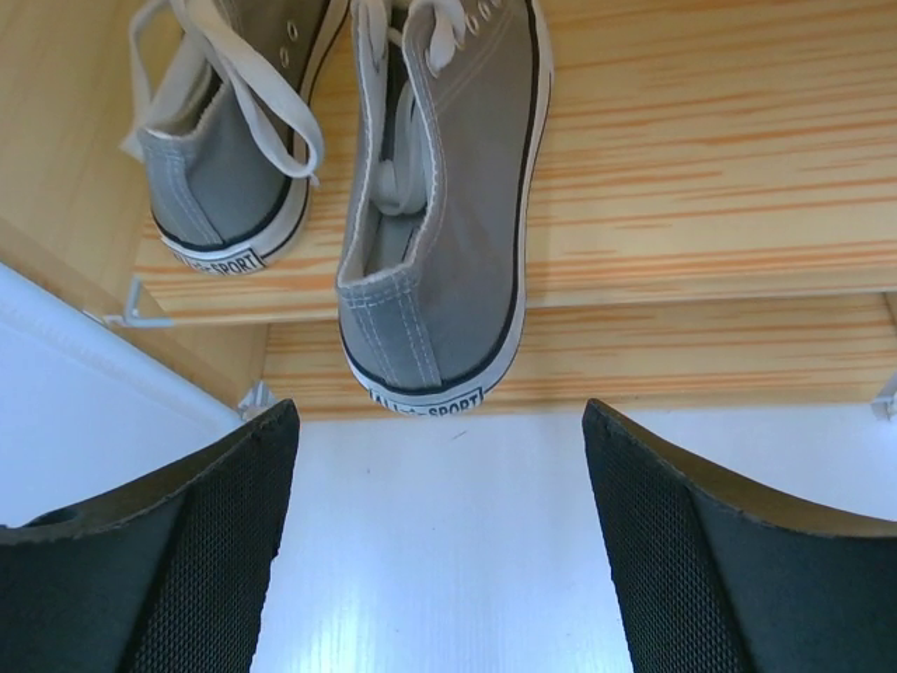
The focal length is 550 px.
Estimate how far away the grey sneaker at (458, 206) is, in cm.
21.7
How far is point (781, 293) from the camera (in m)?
0.22
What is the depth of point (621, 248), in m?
0.22
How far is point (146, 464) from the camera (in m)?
0.29
